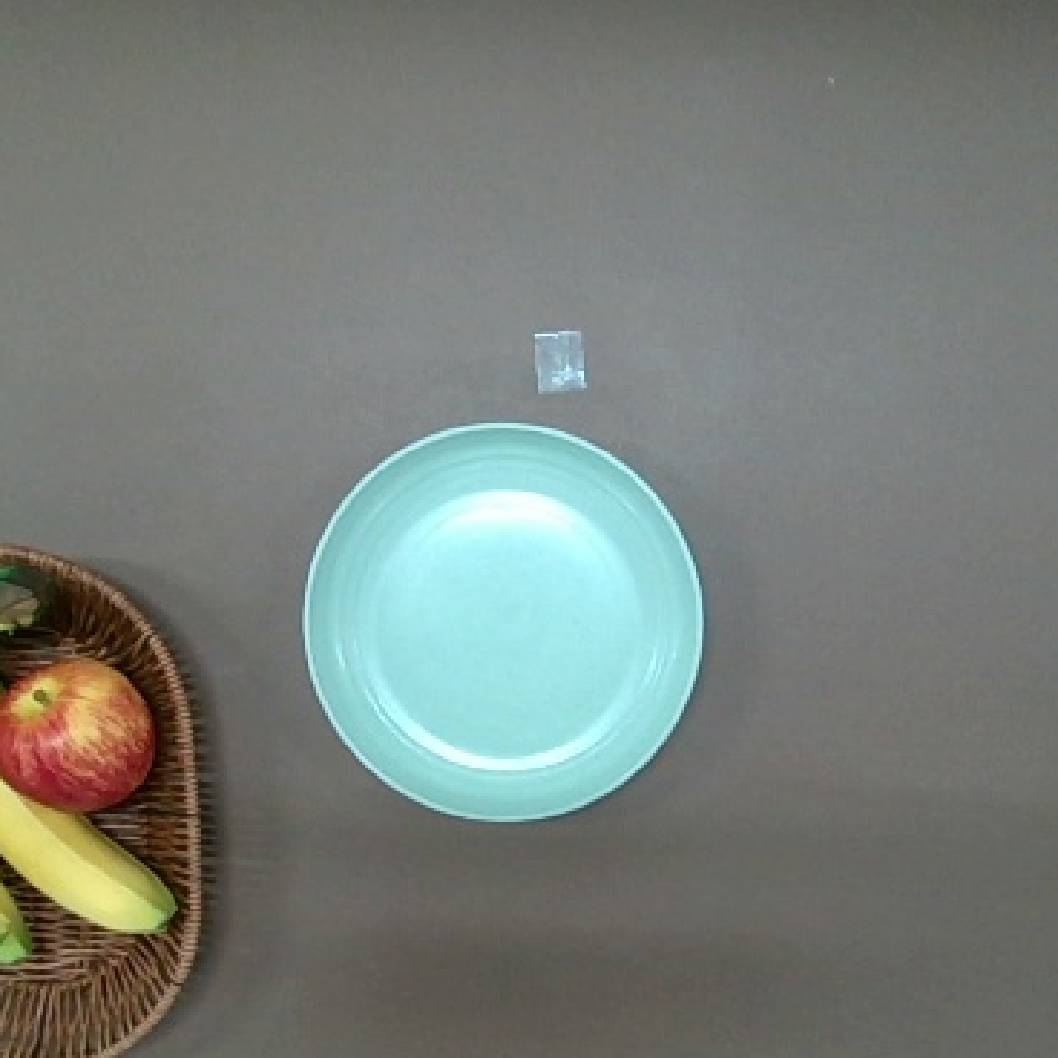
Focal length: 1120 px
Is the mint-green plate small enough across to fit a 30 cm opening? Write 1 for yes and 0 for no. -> 1
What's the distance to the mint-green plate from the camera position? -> Around 56.7 cm.
